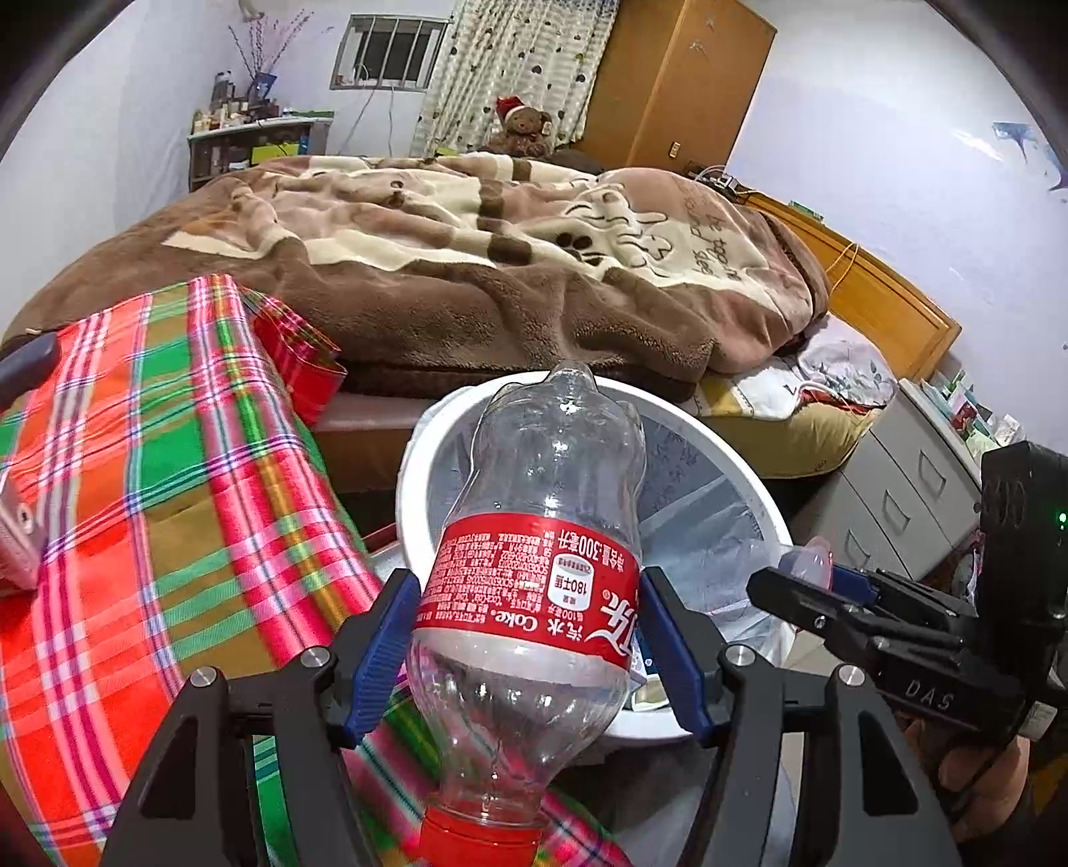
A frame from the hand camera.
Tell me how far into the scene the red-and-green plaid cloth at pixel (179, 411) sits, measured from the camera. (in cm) 18.1 cm
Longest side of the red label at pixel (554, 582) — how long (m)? 0.052 m
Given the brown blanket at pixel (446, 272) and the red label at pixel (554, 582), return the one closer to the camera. the red label
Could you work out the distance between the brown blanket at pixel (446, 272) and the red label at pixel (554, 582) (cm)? 49.7 cm
